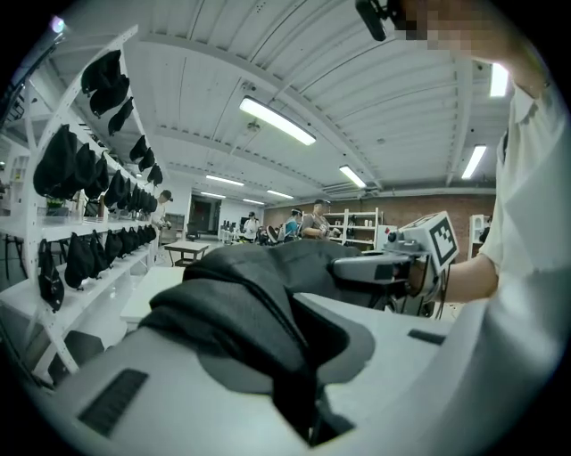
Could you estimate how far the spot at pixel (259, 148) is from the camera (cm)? 278 cm
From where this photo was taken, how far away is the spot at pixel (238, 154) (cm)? 281 cm
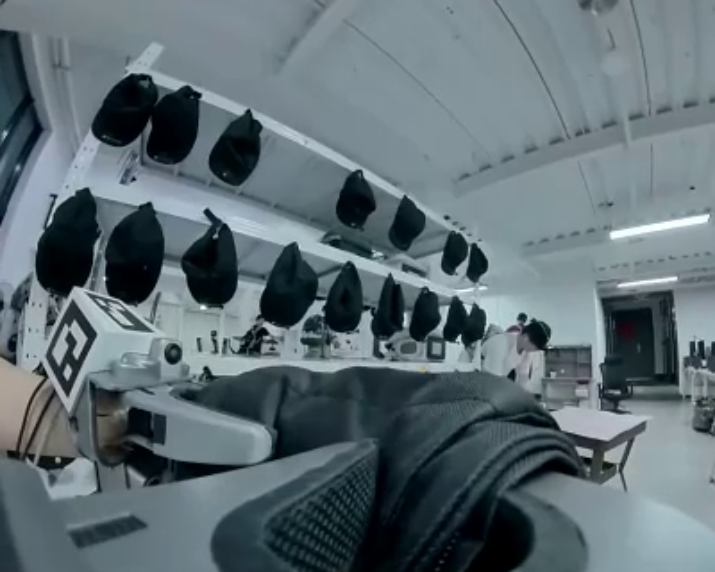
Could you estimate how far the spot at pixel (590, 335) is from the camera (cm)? 338 cm
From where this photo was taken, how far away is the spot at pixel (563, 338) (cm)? 366 cm
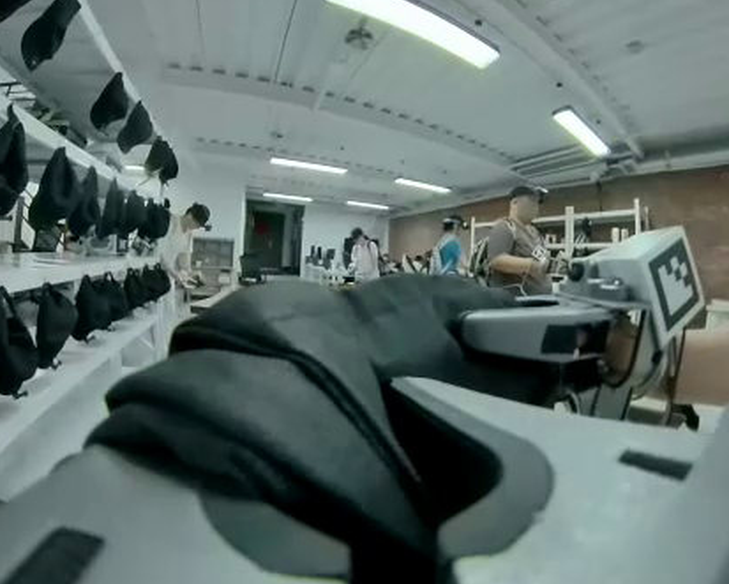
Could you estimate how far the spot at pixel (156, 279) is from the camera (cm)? 148 cm
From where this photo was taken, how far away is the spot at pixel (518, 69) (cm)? 167 cm
